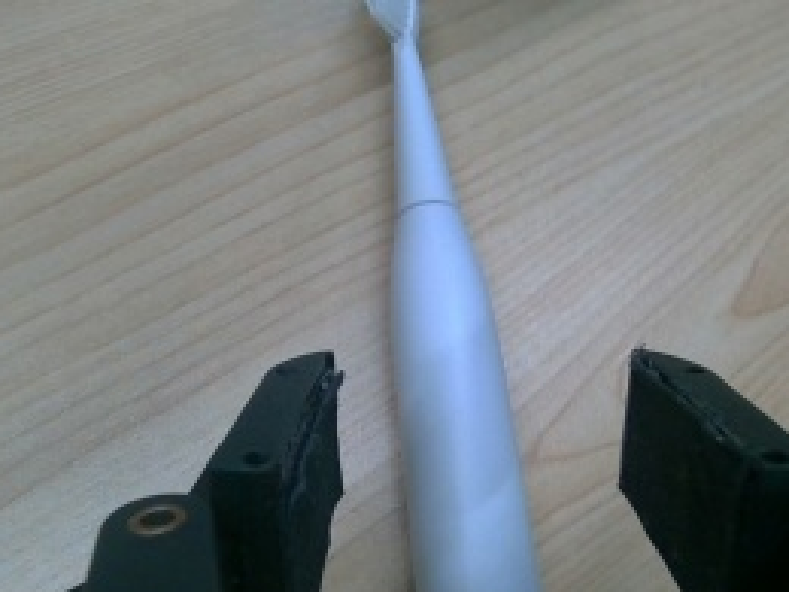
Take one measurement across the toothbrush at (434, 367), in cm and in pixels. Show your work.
Actual size ≈ 2.4 cm
Endpoints: (397, 372), (502, 359)
Size in pixels = √((502 − 397)² + (372 − 359)²) = 106 px
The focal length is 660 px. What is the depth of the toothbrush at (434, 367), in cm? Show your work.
Distance from the camera = focal length × actual size ÷ size in pixels = 660 × 2.4 ÷ 106 = 14.9 cm
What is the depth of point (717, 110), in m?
0.197
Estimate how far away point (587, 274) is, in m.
0.173
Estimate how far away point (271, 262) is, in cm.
16.5
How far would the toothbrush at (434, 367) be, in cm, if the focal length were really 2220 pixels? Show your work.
Distance from the camera = focal length × actual size ÷ size in pixels = 2220 × 2.4 ÷ 106 = 50.3 cm
